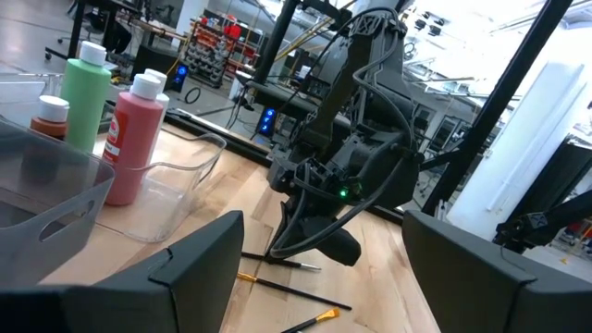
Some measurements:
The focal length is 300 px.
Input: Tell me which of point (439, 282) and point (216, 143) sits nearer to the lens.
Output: point (439, 282)
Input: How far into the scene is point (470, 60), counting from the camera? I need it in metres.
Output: 4.19 meters
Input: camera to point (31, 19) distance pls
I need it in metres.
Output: 3.43 meters
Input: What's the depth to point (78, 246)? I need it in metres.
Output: 0.28 meters
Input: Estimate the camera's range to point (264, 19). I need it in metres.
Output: 3.99 meters
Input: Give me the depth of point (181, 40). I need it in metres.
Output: 3.94 meters
